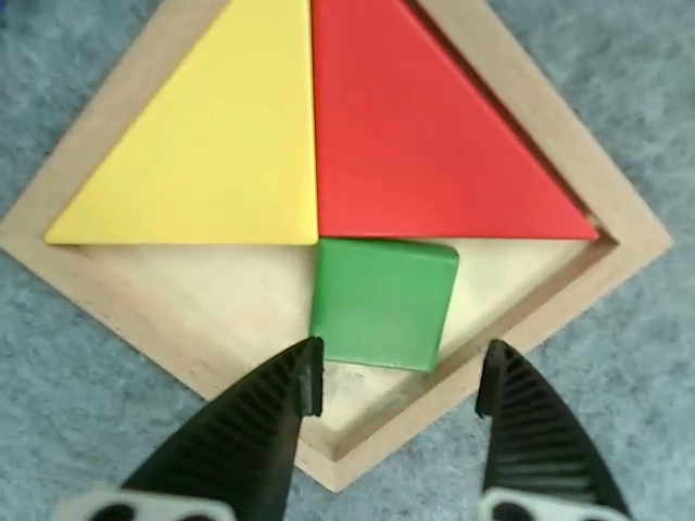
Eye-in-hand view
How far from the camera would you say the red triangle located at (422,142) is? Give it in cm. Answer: Estimated at 11.1 centimetres.
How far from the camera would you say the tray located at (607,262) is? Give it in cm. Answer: Estimated at 12.1 centimetres.
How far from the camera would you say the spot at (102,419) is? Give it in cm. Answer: Estimated at 15.2 centimetres.
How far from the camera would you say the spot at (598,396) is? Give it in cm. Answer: Estimated at 14.6 centimetres.
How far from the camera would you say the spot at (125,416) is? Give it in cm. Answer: Estimated at 15.2 centimetres.
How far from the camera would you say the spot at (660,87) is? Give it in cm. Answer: Estimated at 11.3 centimetres.
